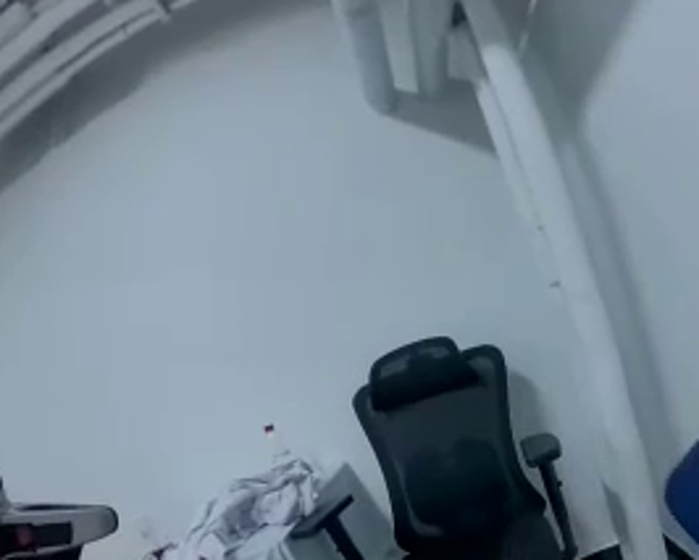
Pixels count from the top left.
1. Which is the more faraway one, pixel (413,508) or pixel (314,272)?
pixel (314,272)
2. Under 2 feet from the camera, pixel (216,393)?
no
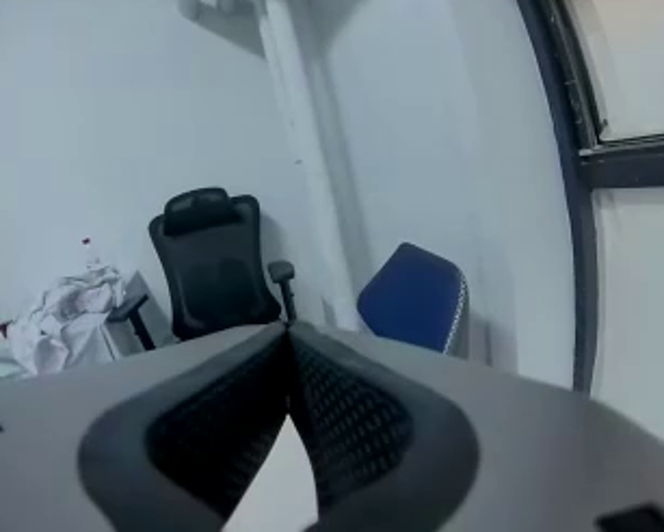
3. Which is the more faraway one, pixel (316,150) or pixel (548,310)?
pixel (316,150)
4. Under 6 feet from the camera, pixel (197,24)?
yes
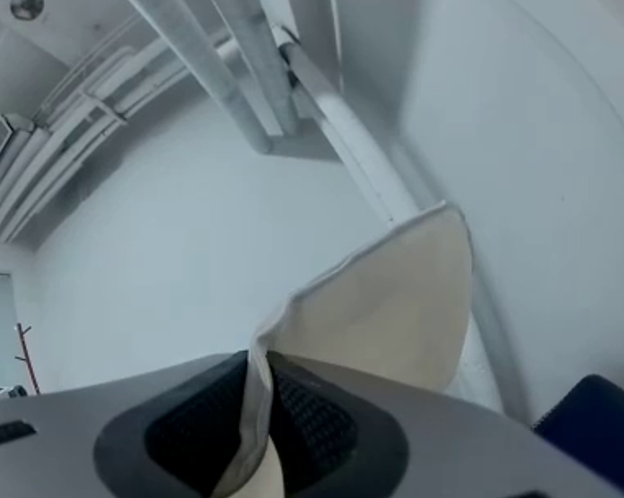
5. Under 2.1 feet from the camera, pixel (198,177)?
no
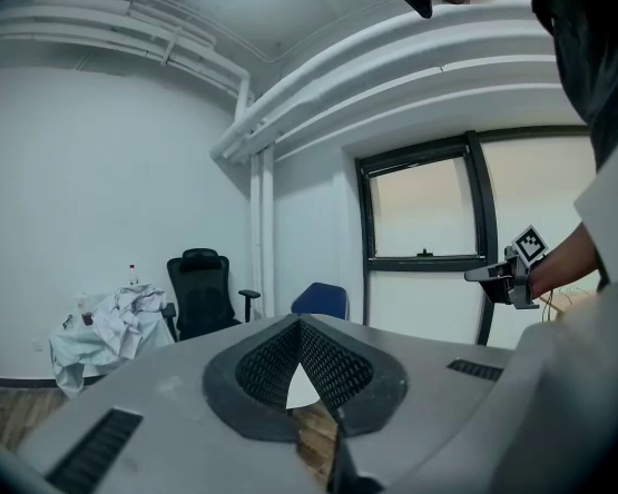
6. Under 9 feet from the camera, pixel (368,211)?
yes
